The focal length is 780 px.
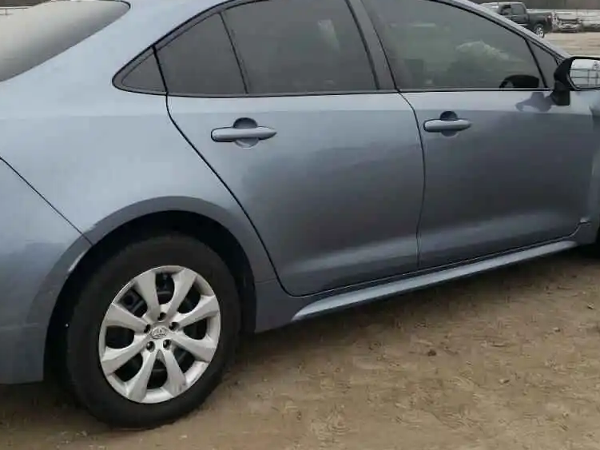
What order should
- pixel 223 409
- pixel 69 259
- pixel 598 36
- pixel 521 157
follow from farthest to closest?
pixel 598 36, pixel 521 157, pixel 223 409, pixel 69 259

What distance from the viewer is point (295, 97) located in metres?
3.07

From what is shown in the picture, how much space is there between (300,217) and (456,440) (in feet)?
3.16

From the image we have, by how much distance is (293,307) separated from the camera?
3.14 metres

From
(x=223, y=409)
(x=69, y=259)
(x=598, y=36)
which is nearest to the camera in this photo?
(x=69, y=259)

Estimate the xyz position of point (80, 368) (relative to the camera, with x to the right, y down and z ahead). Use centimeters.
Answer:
(-72, 47, 256)

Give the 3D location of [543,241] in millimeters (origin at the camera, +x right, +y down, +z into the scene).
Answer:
(1222, 80, 4079)

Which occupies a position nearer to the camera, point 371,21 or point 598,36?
point 371,21

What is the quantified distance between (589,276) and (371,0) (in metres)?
2.06

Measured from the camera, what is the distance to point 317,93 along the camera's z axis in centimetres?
315

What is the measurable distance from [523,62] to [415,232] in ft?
3.84

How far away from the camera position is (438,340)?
11.9 ft

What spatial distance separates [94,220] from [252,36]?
1.05m

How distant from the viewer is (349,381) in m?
3.22

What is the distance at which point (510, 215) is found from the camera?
3.85m

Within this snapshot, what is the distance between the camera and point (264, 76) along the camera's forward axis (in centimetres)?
302

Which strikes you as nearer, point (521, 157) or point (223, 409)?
point (223, 409)

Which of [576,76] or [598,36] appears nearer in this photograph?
[576,76]

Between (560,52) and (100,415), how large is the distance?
297 cm

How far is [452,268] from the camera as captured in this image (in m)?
3.69

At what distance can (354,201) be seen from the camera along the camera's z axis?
319cm

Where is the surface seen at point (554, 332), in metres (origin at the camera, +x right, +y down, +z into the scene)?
(1.16, 0.49, 3.72)

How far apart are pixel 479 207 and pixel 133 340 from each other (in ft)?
5.86
